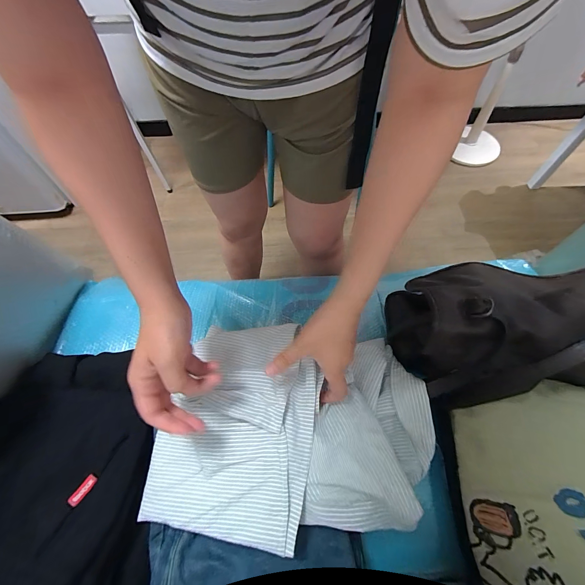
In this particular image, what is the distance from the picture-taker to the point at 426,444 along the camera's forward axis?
38.4 cm

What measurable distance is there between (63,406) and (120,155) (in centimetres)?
37.6

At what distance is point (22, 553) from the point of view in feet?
1.072

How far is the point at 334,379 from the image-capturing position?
342 millimetres

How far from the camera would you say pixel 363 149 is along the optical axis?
46.1cm

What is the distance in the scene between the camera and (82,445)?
0.398 meters

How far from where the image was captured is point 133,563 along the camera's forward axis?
0.365 metres

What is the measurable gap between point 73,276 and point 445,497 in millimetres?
745

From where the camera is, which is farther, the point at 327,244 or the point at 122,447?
the point at 327,244

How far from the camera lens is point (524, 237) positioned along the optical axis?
42.09 inches

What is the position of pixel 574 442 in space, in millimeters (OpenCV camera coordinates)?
(367, 195, 378)

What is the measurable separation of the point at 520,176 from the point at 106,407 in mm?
1783

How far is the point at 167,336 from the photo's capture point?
0.276m

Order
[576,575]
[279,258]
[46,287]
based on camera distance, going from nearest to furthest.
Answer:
1. [576,575]
2. [46,287]
3. [279,258]

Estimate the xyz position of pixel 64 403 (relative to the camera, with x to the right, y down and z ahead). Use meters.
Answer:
(-0.337, 0.165, 0.430)

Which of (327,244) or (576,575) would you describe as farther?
(327,244)

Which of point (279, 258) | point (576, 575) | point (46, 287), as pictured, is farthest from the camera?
point (279, 258)

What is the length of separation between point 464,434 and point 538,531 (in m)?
0.121

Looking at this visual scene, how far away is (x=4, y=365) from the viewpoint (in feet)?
1.418

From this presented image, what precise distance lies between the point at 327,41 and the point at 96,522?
64.5 centimetres

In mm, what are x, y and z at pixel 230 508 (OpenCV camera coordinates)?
(-73, 251, 338)

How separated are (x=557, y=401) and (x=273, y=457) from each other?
38.1 centimetres

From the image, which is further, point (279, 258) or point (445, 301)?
point (279, 258)
